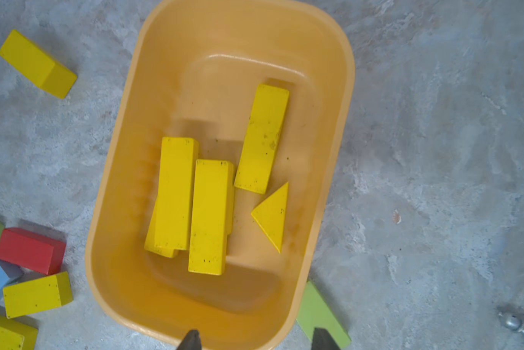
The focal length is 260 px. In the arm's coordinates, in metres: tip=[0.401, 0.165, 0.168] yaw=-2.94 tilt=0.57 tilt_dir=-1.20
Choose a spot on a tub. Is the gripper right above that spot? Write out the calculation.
Tub: at (154, 81)
Where the gripper would land: (275, 266)
Offset right in the picture ~ -0.101 m
Offset up in the picture ~ 0.150 m
Picture right, in the arm's axes = (cos(yaw), sin(yaw)) = (cos(-2.94), sin(-2.94)) = (-0.980, -0.200)
Picture up, in the arm's axes = (-sin(yaw), cos(yaw)) = (0.200, -0.980)
Move = offset right * picture right + offset up * picture up = -0.101 * (-0.980, -0.200) + 0.150 * (0.200, -0.980) = (0.129, -0.127) m
Goal = tip + move = (0.401, 0.165) + (0.129, -0.127) = (0.530, 0.038) m
Distance to move = sqrt(0.129**2 + (-0.127)**2) = 0.181 m
Lined up (within 0.02 m)? 0.181 >= 0.02, so no
